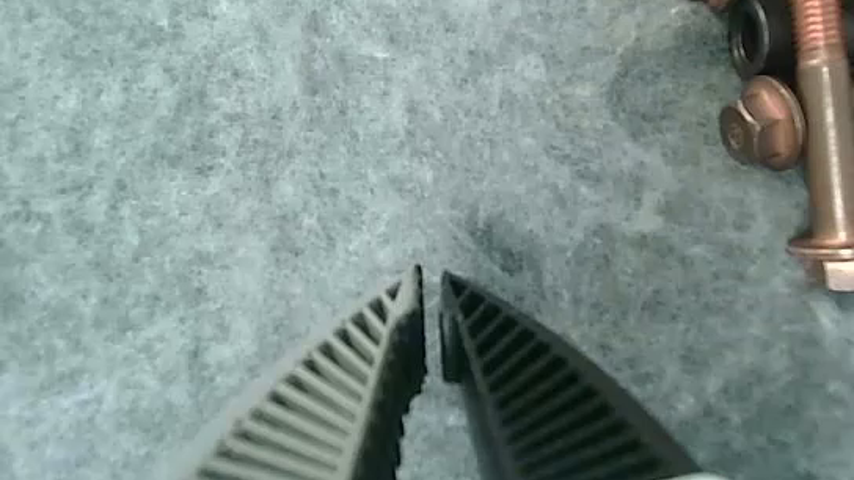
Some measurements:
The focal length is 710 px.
### Does moving the copper-coloured hex-head bolt at <762, 127> to the image centre require increasing its x-coordinate?
no

### Splitting the photo down the middle, which half would be safe to throw away if the copper-coloured hex-head bolt at <762, 127> is needed, left or right?
left

